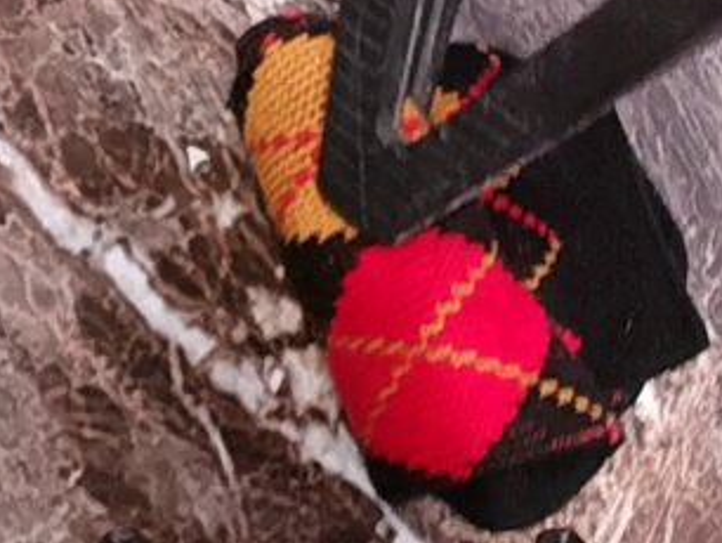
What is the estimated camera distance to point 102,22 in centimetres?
13.9

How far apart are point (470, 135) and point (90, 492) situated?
0.080 m

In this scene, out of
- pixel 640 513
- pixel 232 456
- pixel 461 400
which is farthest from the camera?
pixel 640 513

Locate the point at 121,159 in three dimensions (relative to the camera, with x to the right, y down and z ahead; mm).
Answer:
(-41, -20, 135)

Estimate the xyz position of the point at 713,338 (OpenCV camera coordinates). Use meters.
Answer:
(0.093, 0.017, 0.198)

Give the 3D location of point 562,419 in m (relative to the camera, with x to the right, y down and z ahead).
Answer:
(0.030, 0.022, 0.117)

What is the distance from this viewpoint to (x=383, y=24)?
109mm

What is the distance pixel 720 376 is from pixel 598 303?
6.5 cm

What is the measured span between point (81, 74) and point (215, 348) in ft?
0.178

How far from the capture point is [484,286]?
0.390ft

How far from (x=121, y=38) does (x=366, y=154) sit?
5.6 centimetres

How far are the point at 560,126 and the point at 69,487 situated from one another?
0.091 metres

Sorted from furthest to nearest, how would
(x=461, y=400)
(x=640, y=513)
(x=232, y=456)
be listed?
(x=640, y=513), (x=232, y=456), (x=461, y=400)

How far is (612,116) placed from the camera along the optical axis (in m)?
0.177

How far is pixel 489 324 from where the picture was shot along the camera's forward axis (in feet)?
0.383

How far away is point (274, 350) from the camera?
5.56 inches

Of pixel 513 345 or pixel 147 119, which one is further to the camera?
pixel 147 119

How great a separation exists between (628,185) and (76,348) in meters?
0.119

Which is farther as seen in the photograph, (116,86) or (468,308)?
(116,86)

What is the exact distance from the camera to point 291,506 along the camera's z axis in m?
0.137

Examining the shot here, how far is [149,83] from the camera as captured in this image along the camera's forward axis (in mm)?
141

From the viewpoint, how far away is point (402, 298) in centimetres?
11.8
